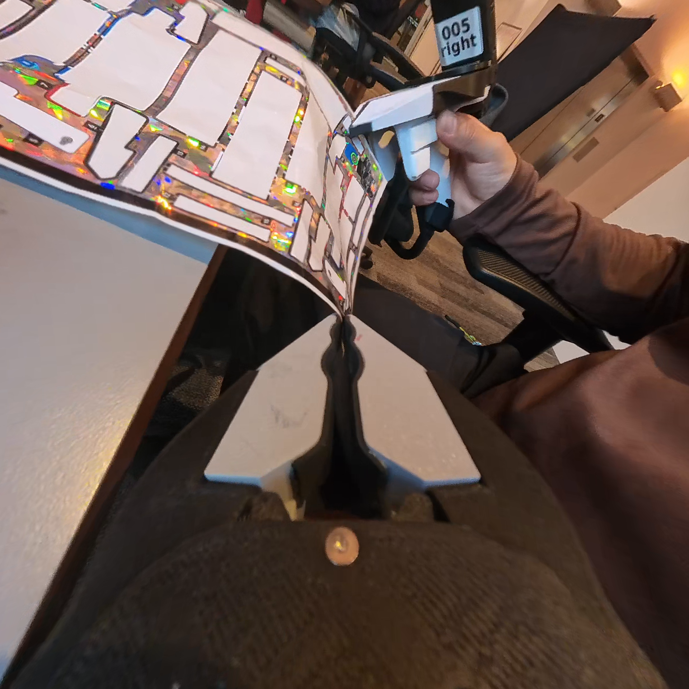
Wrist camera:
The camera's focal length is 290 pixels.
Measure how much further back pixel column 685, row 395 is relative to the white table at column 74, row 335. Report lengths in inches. About 4.5 inches
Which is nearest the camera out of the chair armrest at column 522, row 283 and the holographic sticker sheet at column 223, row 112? The holographic sticker sheet
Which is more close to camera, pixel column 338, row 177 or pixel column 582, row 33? Pixel column 338, row 177
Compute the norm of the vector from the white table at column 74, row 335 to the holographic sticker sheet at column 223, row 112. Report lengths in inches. About 4.3 inches
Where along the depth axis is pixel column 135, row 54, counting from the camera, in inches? About 4.5 inches
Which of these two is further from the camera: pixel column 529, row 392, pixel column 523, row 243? Pixel column 523, row 243
